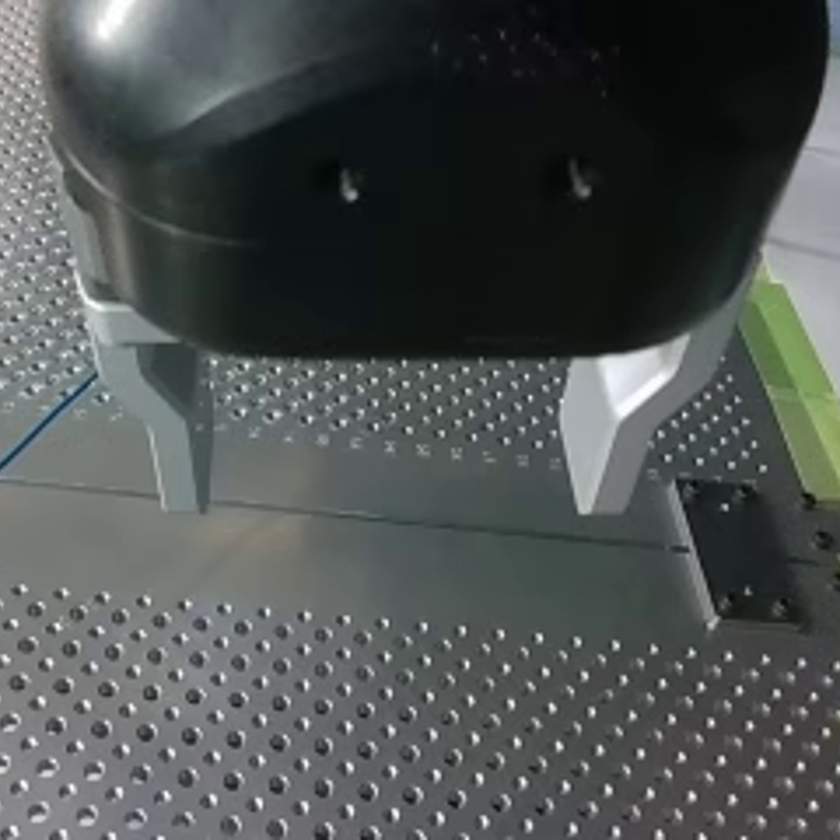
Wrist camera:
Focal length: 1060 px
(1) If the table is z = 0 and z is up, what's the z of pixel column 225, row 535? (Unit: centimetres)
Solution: 0.0 centimeters
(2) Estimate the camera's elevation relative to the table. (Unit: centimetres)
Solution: 43.5 centimeters
